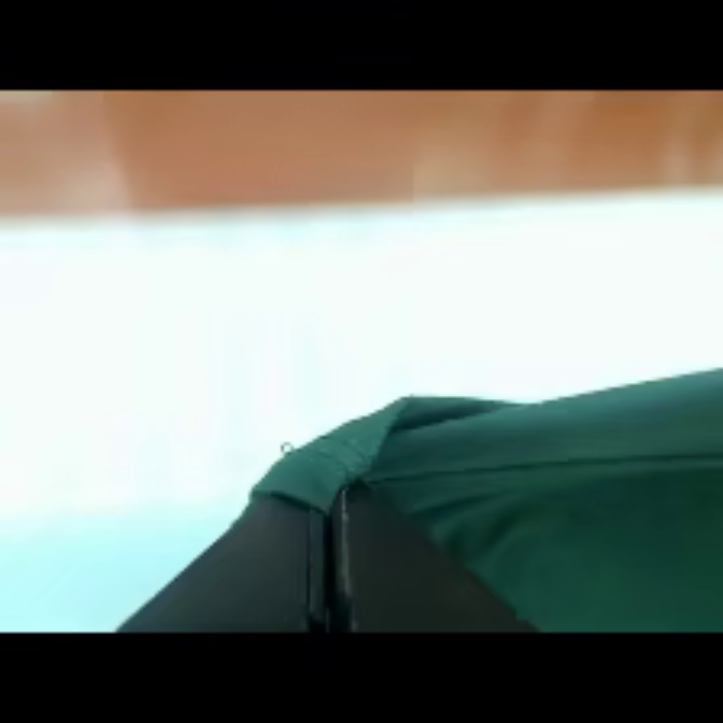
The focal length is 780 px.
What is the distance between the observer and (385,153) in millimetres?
907

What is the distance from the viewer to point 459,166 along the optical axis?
0.925m

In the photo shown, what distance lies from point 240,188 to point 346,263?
15.3 centimetres

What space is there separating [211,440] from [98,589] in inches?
6.44

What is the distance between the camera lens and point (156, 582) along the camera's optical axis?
64.2 cm

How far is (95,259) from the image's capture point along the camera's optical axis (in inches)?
33.05

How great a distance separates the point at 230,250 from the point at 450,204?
0.264 m

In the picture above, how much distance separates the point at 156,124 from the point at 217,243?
0.468 ft

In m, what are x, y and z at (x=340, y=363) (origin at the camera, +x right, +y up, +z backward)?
(0.004, 0.011, -0.782)

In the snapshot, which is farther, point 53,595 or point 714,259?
point 714,259

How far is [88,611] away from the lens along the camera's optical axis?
24.62 inches

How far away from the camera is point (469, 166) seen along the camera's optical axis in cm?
92.7

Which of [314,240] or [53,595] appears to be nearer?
[53,595]

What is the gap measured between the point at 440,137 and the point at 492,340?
26.4cm

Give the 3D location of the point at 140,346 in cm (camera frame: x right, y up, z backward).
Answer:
(-19.7, 2.7, -77.8)

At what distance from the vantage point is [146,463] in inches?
27.74

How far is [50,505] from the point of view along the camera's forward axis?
67.7cm

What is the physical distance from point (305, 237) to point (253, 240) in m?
0.058

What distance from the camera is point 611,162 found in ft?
3.059

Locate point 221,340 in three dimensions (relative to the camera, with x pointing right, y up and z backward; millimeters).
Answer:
(-118, 34, -791)
